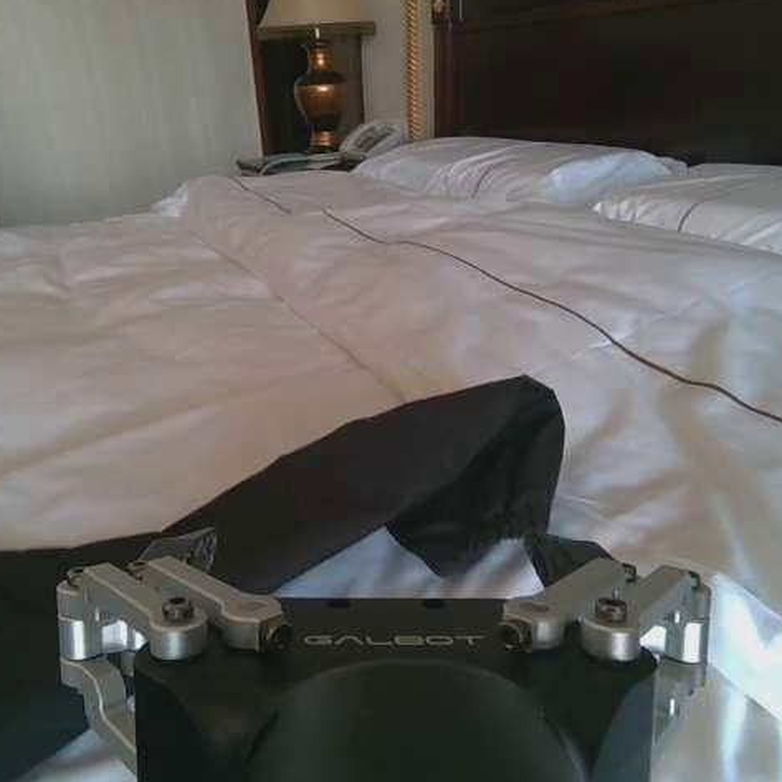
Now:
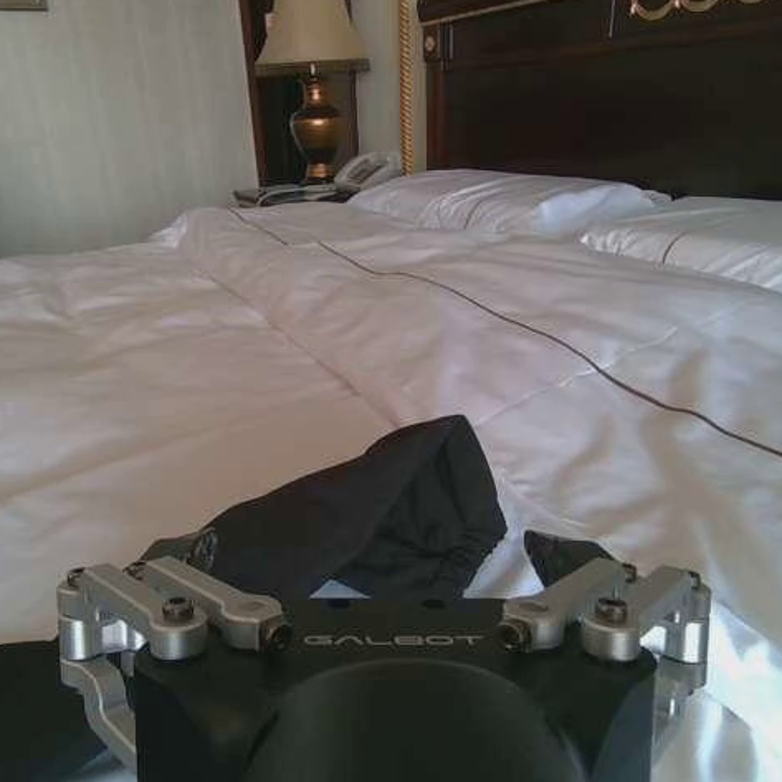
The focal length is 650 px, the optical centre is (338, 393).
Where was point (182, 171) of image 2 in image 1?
[185, 140]
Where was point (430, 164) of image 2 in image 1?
[438, 131]
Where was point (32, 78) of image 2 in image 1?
[30, 43]
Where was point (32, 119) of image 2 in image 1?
[31, 87]
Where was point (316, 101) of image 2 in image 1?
[321, 67]
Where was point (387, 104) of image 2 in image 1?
[394, 70]
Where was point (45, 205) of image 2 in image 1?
[46, 175]
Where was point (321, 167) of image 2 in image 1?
[326, 135]
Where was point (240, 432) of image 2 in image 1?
[242, 406]
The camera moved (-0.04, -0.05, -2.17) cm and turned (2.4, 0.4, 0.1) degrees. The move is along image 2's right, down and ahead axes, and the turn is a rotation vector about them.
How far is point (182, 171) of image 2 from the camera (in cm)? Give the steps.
In image 1: (185, 140)
Lens distortion: small
Corrected for the turn = (185, 140) rotated by (-2.4, -0.4, -0.1) degrees = (182, 171)
Parallax in x = 182 - 182 = 0 px, too small to triangulate
Depth by eye ≈ 360.5 cm
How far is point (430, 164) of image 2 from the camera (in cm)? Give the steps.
In image 1: (438, 131)
Lens distortion: small
Corrected for the turn = (438, 131) rotated by (-2.4, -0.4, -0.1) degrees = (431, 162)
Parallax in y = 162 - 164 = -2 px, too small to triangulate
Depth by eye ≈ 224.8 cm
